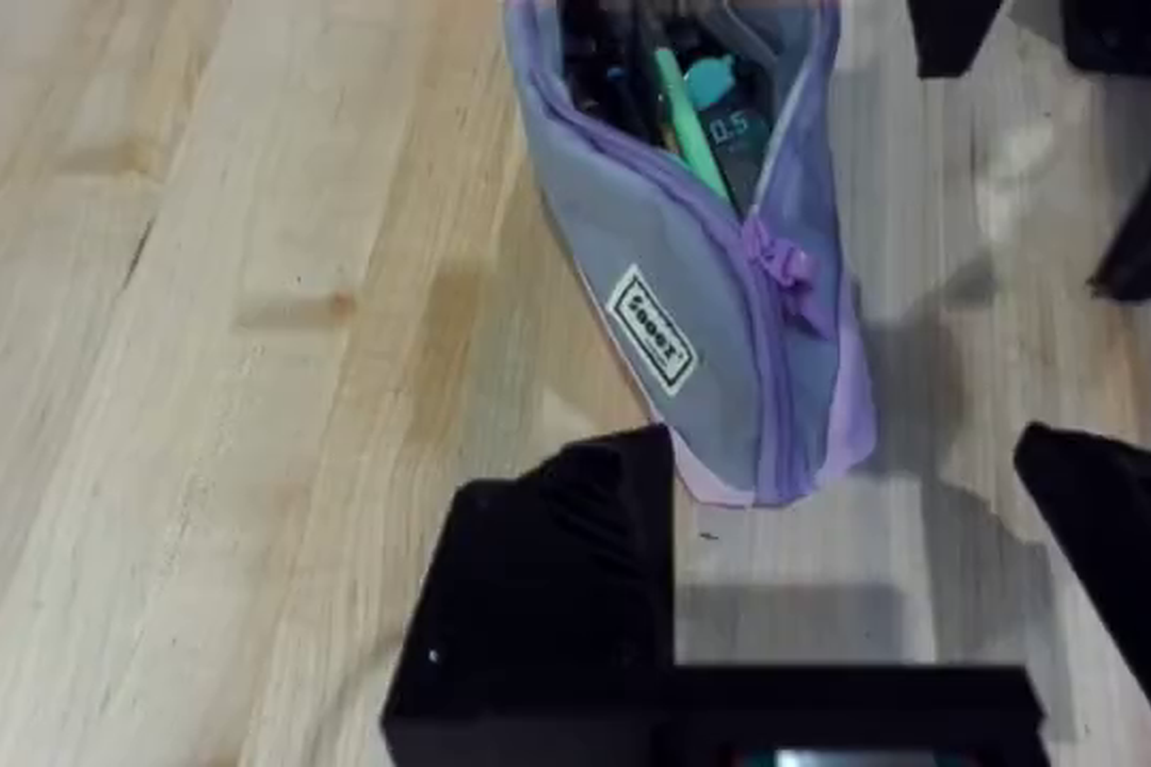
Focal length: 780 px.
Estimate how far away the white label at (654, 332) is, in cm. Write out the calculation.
Real size ≈ 3.9 cm
Opposite edges: (618, 282), (686, 378)
Size in the image = √((686 - 618)² + (378 - 282)²) = 118 px
Depth = focal length × real size / size in the image = 780 × 3.9 / 118 = 25.8 cm
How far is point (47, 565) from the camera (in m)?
0.265
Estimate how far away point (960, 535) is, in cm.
27.9
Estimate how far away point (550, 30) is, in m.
0.235
